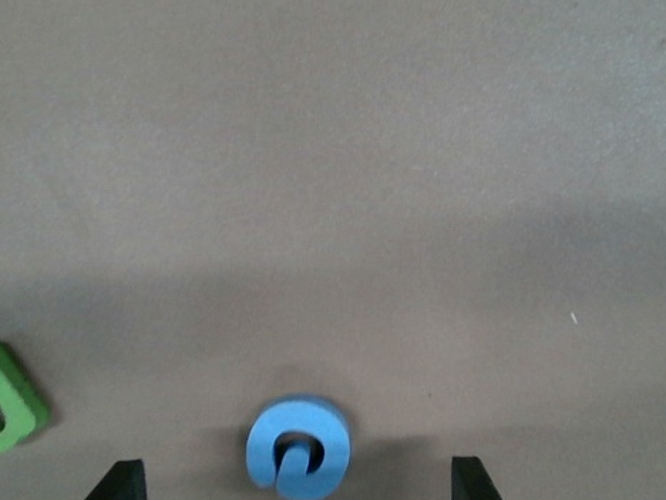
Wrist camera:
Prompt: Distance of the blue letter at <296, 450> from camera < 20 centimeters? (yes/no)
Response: Yes

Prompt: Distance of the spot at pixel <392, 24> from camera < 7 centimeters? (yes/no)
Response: No

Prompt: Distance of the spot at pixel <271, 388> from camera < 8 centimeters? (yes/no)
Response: No

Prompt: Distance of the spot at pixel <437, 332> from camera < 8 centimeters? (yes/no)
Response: No

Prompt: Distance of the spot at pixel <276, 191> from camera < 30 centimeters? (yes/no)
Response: Yes

